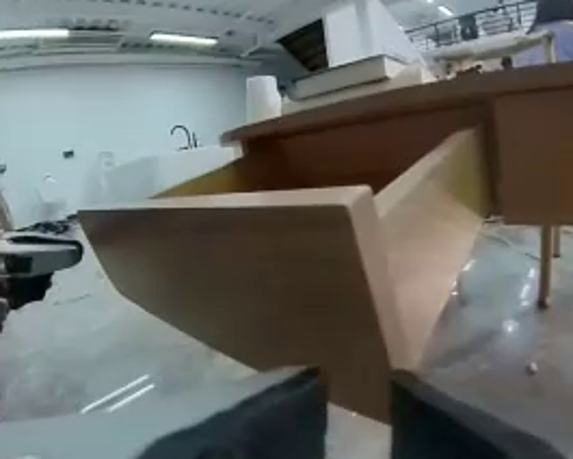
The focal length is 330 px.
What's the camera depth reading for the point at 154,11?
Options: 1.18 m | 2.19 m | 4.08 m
4.08 m

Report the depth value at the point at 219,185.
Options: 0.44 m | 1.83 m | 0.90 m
0.44 m

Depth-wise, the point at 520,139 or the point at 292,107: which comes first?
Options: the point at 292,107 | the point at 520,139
the point at 520,139

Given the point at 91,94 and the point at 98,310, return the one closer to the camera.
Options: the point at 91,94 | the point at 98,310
the point at 98,310

